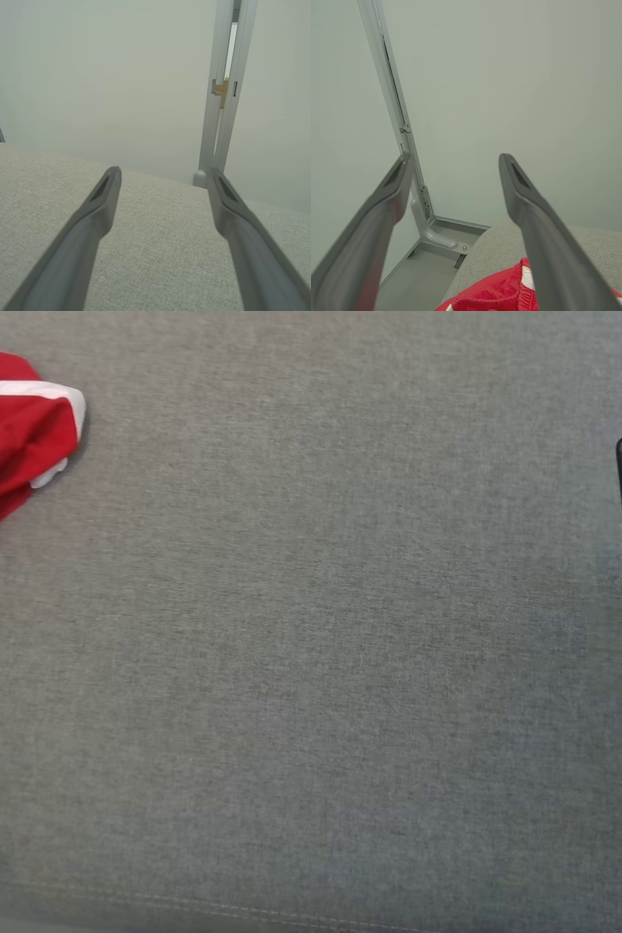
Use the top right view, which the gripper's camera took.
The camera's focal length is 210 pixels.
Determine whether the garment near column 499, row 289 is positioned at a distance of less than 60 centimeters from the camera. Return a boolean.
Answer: True
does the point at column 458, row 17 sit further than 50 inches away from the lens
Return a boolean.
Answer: False
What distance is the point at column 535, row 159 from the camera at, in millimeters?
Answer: Close to 661 millimeters.
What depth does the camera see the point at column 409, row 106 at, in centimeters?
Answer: About 77.2 centimeters.
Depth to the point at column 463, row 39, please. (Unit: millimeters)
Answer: Close to 609 millimeters.
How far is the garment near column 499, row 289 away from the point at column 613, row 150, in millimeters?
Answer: Close to 484 millimeters.
